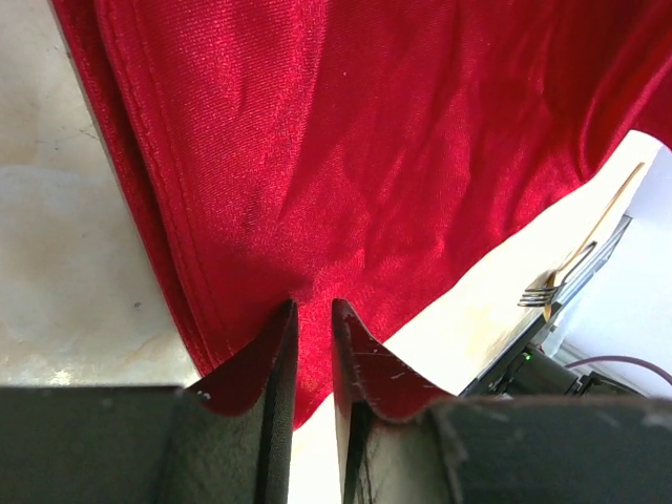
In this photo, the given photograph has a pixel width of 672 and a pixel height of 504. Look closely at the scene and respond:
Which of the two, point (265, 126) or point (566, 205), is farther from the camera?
point (566, 205)

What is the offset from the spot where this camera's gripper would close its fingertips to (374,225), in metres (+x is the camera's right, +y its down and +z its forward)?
(0.021, -0.029, 0.011)

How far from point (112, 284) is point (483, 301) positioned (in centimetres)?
27.9

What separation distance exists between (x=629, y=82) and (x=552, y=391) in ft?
1.129

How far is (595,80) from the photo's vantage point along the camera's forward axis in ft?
0.769

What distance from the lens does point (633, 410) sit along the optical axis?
3.3 cm

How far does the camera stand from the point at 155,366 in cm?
12.0

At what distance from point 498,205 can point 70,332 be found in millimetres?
204

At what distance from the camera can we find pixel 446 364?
35.0cm

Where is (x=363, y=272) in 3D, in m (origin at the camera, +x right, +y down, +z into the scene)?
(0.010, 0.008, 0.173)

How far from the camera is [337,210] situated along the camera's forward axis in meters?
0.141

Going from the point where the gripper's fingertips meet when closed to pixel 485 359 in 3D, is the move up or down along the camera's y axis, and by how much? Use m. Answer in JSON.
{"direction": "down", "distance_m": 0.086}

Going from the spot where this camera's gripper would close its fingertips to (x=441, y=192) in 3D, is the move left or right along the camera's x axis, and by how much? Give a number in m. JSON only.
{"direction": "right", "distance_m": 0.050}

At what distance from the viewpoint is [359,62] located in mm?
120

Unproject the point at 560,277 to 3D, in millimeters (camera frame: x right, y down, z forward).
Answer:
(238, 27, 492)

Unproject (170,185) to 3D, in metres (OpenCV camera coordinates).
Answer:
(-0.035, -0.014, 0.094)

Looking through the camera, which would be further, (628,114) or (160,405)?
(628,114)

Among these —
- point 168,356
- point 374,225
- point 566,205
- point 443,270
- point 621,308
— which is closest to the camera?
point 168,356

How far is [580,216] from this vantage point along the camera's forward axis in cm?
42.3

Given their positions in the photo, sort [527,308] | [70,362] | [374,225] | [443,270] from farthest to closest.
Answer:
[527,308] → [443,270] → [374,225] → [70,362]

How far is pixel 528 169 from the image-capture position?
244mm

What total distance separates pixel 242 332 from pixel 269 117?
65 millimetres

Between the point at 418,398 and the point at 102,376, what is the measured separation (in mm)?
79

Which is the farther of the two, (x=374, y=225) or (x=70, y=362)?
(x=374, y=225)

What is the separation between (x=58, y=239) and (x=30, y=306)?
1.5 centimetres

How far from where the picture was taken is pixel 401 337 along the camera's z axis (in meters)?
0.245

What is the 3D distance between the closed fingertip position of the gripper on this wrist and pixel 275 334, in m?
0.041
